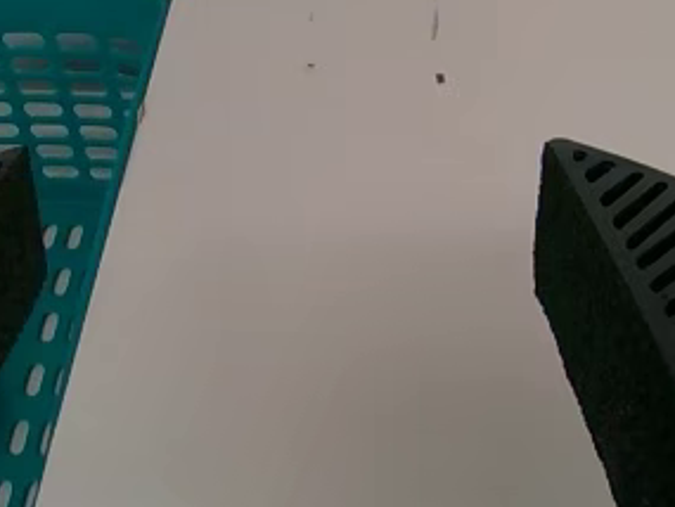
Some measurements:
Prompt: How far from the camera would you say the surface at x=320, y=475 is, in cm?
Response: 30.8 cm

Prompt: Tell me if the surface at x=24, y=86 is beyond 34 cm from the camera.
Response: yep

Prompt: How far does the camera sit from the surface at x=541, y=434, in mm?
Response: 315 mm

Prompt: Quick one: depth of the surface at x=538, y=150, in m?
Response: 0.386 m

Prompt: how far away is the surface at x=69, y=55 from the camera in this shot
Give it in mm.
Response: 557 mm

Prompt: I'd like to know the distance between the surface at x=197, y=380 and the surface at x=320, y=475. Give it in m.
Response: 0.054 m

